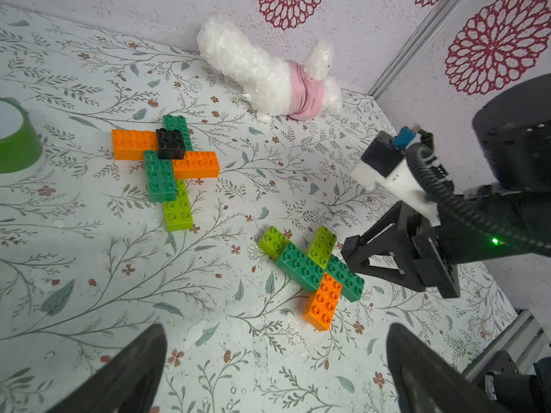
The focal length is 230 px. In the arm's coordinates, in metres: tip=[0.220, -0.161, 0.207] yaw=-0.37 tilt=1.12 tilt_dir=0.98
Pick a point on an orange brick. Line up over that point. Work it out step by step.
Orange brick: at (322, 303)
Where the gripper would land: (200, 358)
Error right in the image ≈ 0.140 m
Error up in the image ≈ 0.060 m
Image right, in the arm's axes = (cos(yaw), sin(yaw)) = (cos(-0.37), sin(-0.37)) = (0.932, -0.362)
Image up, in the arm's axes = (-sin(yaw), cos(yaw)) = (0.362, 0.932)
Move = error right · image right + error up · image up = 0.140 · (0.932, -0.362) + 0.060 · (0.362, 0.932) = (0.152, 0.005) m
New position = tip + move = (0.220, -0.161) + (0.152, 0.005) = (0.372, -0.156) m
Distance to move = √(0.152² + 0.005²) = 0.152 m
Lined up before moving (within 0.02 m)? 0.152 ≥ 0.02, so no
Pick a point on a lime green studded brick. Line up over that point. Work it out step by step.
Lime green studded brick: at (320, 250)
Where the gripper would land: (200, 358)
Error right in the image ≈ 0.143 m
Error up in the image ≈ 0.130 m
Image right, in the arm's axes = (cos(yaw), sin(yaw)) = (cos(-0.37), sin(-0.37)) = (0.932, -0.362)
Image up, in the arm's axes = (-sin(yaw), cos(yaw)) = (0.362, 0.932)
Move = error right · image right + error up · image up = 0.143 · (0.932, -0.362) + 0.130 · (0.362, 0.932) = (0.180, 0.069) m
New position = tip + move = (0.220, -0.161) + (0.180, 0.069) = (0.400, -0.092) m
Distance to move = √(0.180² + 0.069²) = 0.193 m
Lined up before moving (within 0.02 m)? 0.193 ≥ 0.02, so no
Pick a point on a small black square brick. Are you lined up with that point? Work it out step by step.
Small black square brick: at (170, 138)
Where the gripper would land: (200, 358)
Error right in the image ≈ -0.090 m
Error up in the image ≈ 0.229 m
Image right, in the arm's axes = (cos(yaw), sin(yaw)) = (cos(-0.37), sin(-0.37)) = (0.932, -0.362)
Image up, in the arm's axes = (-sin(yaw), cos(yaw)) = (0.362, 0.932)
Move = error right · image right + error up · image up = -0.090 · (0.932, -0.362) + 0.229 · (0.362, 0.932) = (-0.001, 0.246) m
New position = tip + move = (0.220, -0.161) + (-0.001, 0.246) = (0.219, 0.085) m
Distance to move = √((-0.001)² + 0.246²) = 0.246 m
Lined up (within 0.02 m)? 0.246 ≥ 0.02, so no
